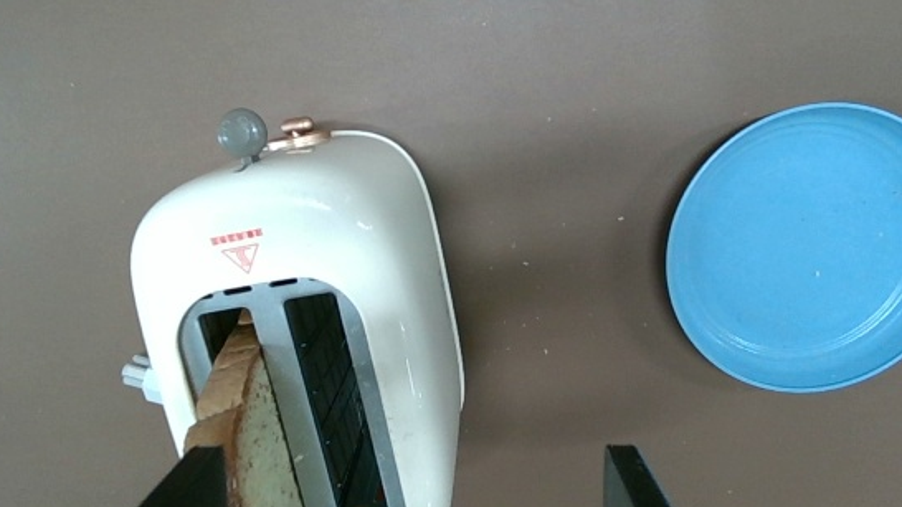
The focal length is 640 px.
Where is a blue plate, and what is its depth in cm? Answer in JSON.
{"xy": [818, 250], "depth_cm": 43.8}
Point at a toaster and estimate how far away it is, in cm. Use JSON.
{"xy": [308, 235], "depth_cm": 28.1}
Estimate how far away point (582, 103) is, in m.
0.426
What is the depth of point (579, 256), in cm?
44.9
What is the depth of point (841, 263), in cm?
43.9
